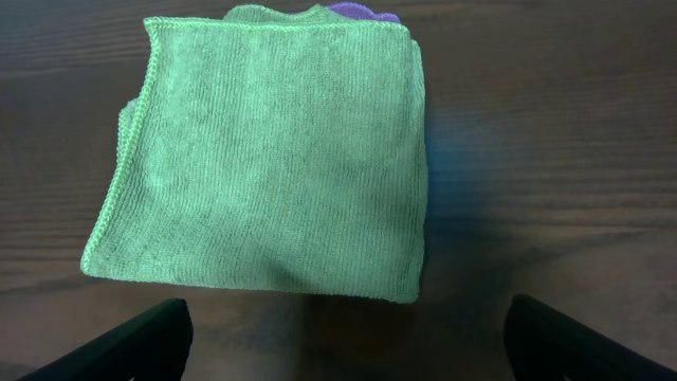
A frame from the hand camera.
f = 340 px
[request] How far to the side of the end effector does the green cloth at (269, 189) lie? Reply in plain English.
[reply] The lateral offset of the green cloth at (269, 189) from the gripper fingertips is 3.2 centimetres left.
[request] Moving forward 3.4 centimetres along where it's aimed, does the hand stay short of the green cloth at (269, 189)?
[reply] Yes
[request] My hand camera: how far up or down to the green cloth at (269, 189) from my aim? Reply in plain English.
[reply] In the wrist camera image, the vertical offset of the green cloth at (269, 189) from the gripper's pointing line is 0.3 centimetres up.
